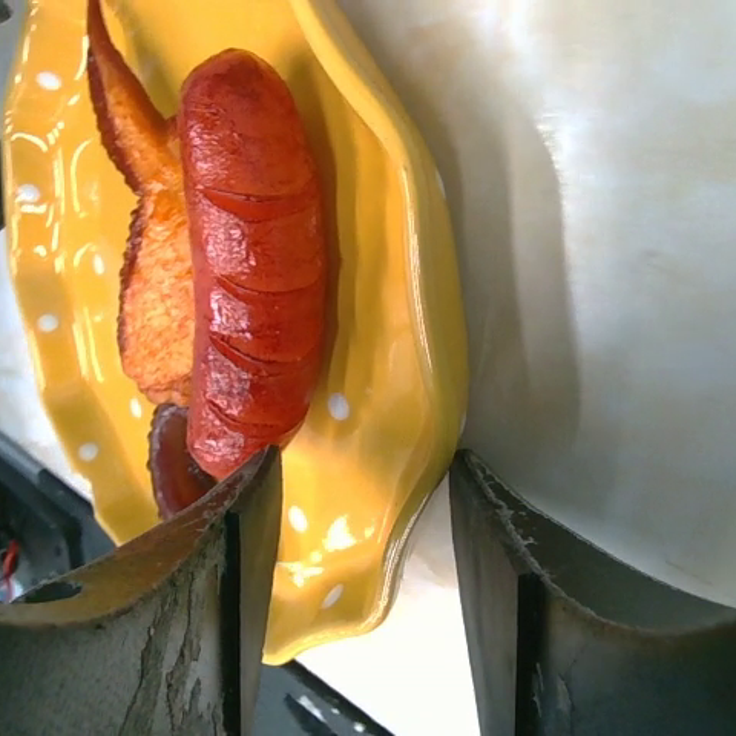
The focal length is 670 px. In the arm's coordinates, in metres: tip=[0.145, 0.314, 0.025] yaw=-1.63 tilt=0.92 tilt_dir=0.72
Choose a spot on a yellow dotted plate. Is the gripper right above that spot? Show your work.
Yellow dotted plate: pixel (367, 456)
Spot straight below the gripper: (391, 453)
Gap right in the picture: about -0.010 m
Gap up in the picture: about -0.005 m
Picture right, in the arm's axes = (cos(yaw), sin(yaw)) = (cos(-1.63), sin(-1.63)) = (-0.059, -0.998)
Picture up, in the arm's axes = (-sin(yaw), cos(yaw)) = (0.998, -0.059)
Move = gap right * picture right + gap up * picture up = -0.010 * (-0.059, -0.998) + (-0.005) * (0.998, -0.059) = (-0.004, 0.010) m
New position = tip + move = (0.145, 0.314) + (-0.004, 0.010) = (0.141, 0.324) m
Distance to move = sqrt((-0.004)^2 + 0.010^2) = 0.011 m
Lined up (within 0.02 m)? 0.011 < 0.02, so yes
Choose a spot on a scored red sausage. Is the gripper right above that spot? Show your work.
Scored red sausage: pixel (255, 206)
Spot straight below the gripper: (391, 453)
Gap right in the picture: about -0.018 m
Gap up in the picture: about 0.056 m
Picture right, in the arm's axes = (cos(yaw), sin(yaw)) = (cos(-1.63), sin(-1.63)) = (-0.059, -0.998)
Picture up, in the arm's axes = (-sin(yaw), cos(yaw)) = (0.998, -0.059)
Move = gap right * picture right + gap up * picture up = -0.018 * (-0.059, -0.998) + 0.056 * (0.998, -0.059) = (0.057, 0.015) m
New position = tip + move = (0.145, 0.314) + (0.057, 0.015) = (0.202, 0.329) m
Distance to move = sqrt(0.057^2 + 0.015^2) = 0.059 m
Lined up (within 0.02 m)? 0.059 >= 0.02, so no
